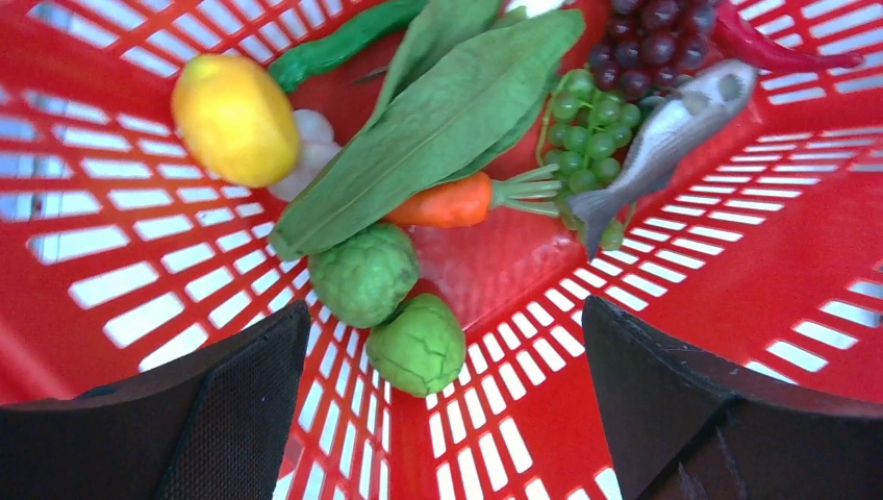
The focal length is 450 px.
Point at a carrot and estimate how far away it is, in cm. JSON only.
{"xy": [452, 205], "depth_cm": 31.5}
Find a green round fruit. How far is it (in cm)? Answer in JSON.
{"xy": [414, 346], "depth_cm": 29.6}
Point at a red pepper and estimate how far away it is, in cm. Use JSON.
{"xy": [740, 41], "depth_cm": 32.6}
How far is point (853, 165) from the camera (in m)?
0.274
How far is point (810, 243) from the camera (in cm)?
23.8
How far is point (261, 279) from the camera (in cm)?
25.4
